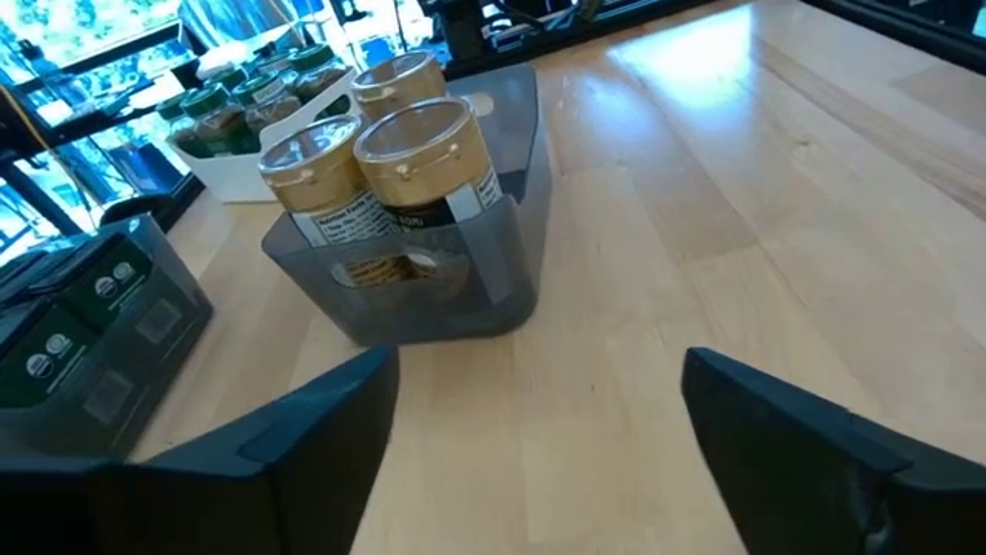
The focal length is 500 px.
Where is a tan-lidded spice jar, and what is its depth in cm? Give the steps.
Location: (402, 82)
Endpoints: (356, 99), (440, 69)
Span in pixels = √((440 − 356)² + (99 − 69)²) = 89 px
Physical span ≈ 5.5 cm
Distance = focal length × physical span ÷ span in pixels = 500 × 5.5 ÷ 89 = 30.9 cm
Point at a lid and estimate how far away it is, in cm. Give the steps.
Location: (316, 54)
Endpoints: (293, 66), (331, 47)
Span in pixels = √((331 − 293)² + (66 − 47)²) = 42 px
Physical span ≈ 4.0 cm
Distance = focal length × physical span ÷ span in pixels = 500 × 4.0 ÷ 42 = 47.6 cm
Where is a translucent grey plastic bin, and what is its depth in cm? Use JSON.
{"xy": [409, 310], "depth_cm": 26.7}
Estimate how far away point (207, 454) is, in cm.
6.0
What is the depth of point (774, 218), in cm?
27.7
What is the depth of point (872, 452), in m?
0.062
